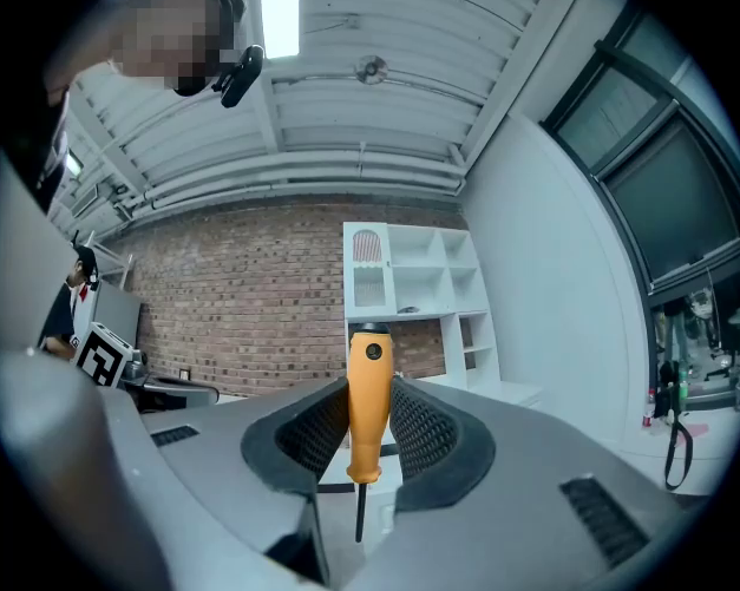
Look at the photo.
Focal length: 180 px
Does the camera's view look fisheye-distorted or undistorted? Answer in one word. Fisheye-distorted
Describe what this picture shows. A gripper holds an orange-handled tool with a thin dark shaft in a room with a brick wall, white shelving, a window and two people off to the left.
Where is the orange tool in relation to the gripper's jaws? It is held between the two black jaw pads.
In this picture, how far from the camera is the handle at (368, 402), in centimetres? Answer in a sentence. The handle at (368, 402) is at a depth of 10.0 cm.
